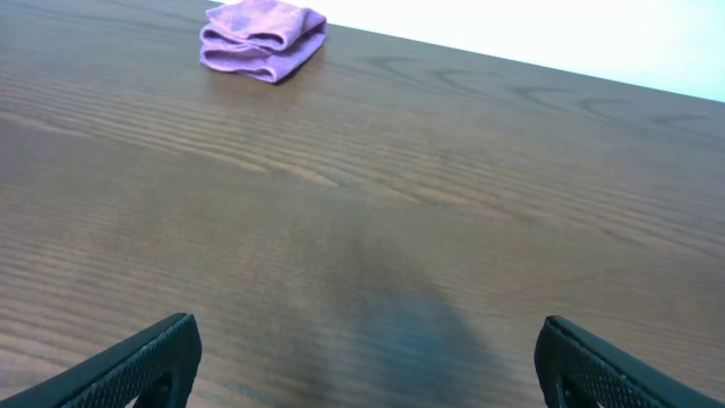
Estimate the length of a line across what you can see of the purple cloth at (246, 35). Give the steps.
Physical size ≈ 12.9 cm
Edge pixels: (205, 26), (315, 50)
Apparent size = sqrt((315 - 205)^2 + (50 - 26)^2) = 113 px
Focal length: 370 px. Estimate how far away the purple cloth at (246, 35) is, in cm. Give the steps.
Depth = focal length * physical size / apparent size = 370 * 12.9 / 113 = 42.2 cm
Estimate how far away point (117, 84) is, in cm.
38.0
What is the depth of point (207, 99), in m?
0.38
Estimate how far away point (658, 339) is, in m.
0.26
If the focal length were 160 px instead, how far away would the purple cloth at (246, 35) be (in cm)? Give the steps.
Depth = focal length * physical size / apparent size = 160 * 12.9 / 113 = 18.3 cm
